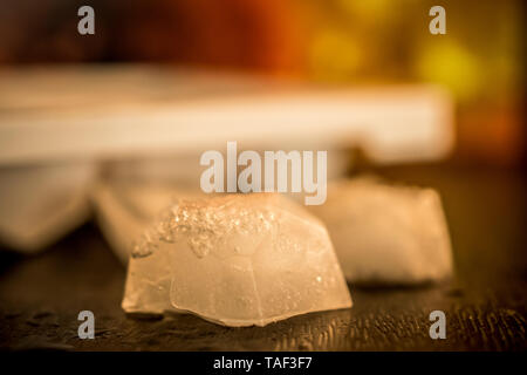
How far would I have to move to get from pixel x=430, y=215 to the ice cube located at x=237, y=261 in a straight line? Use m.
0.047 metres
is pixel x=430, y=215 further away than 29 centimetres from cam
No
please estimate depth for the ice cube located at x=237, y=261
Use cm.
14.9 centimetres
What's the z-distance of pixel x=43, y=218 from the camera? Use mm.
215 millimetres
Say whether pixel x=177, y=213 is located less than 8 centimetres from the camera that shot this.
No
